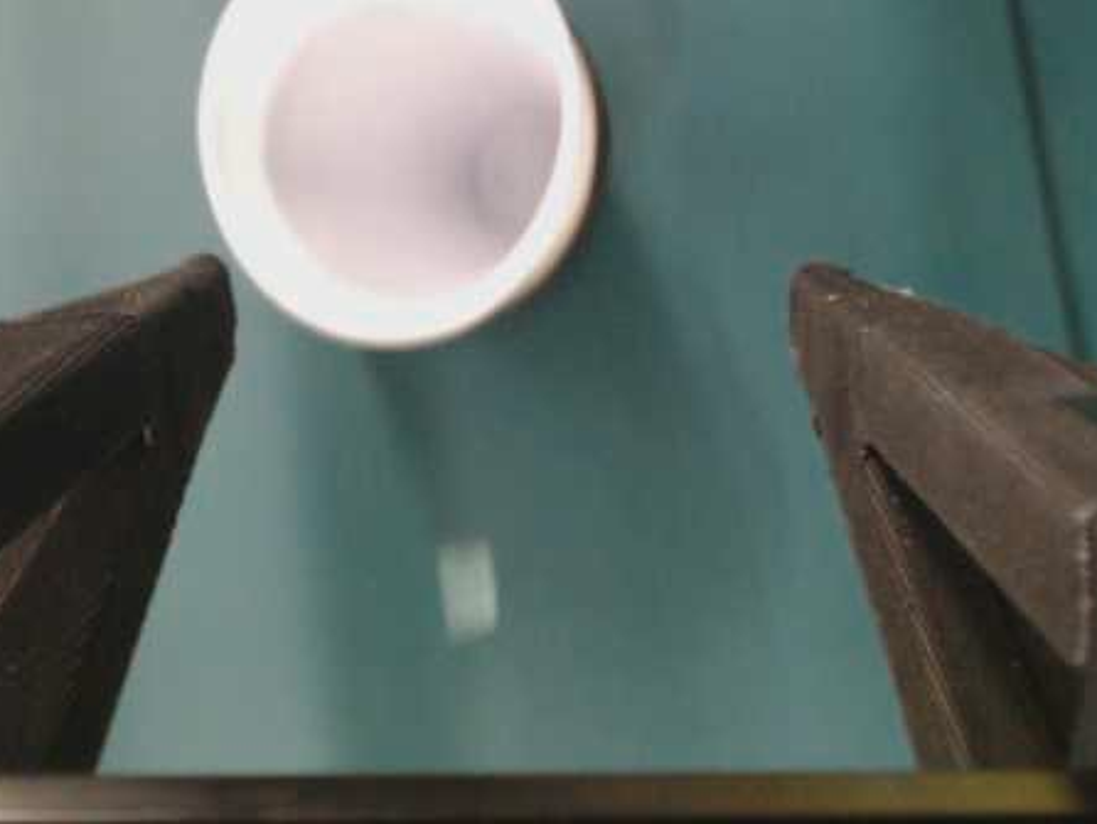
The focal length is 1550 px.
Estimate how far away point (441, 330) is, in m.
0.299
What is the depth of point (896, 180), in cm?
37.6
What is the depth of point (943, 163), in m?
0.376
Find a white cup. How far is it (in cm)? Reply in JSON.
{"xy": [399, 111], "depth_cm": 34.4}
